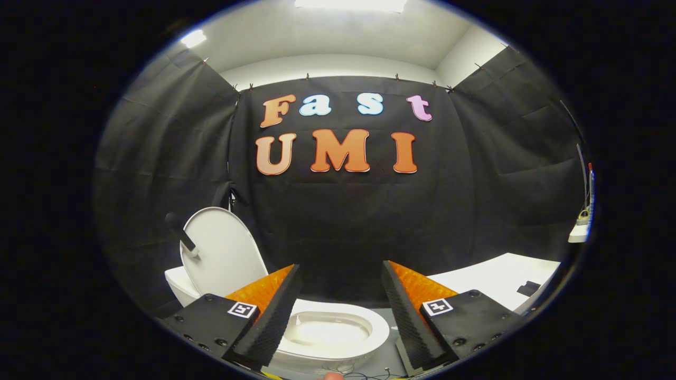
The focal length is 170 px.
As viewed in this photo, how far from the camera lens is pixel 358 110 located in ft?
3.443

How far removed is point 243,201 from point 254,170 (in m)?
0.284

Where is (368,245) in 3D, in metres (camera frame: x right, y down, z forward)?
(0.162, 0.386, 1.026)

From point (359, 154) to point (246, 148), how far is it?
85.5cm

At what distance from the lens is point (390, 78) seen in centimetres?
104.9

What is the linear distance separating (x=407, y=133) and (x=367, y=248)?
908 mm

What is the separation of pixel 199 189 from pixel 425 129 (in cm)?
164.9

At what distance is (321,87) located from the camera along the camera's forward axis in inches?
42.51

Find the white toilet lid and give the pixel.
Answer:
[224,253]

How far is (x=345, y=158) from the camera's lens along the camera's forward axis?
3.445 feet

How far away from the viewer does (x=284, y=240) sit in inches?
42.78

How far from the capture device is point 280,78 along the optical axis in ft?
3.634

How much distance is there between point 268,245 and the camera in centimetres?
110.4

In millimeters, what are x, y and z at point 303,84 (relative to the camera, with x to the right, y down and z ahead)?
(-318, -1011, 1087)

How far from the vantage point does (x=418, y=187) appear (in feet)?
3.305
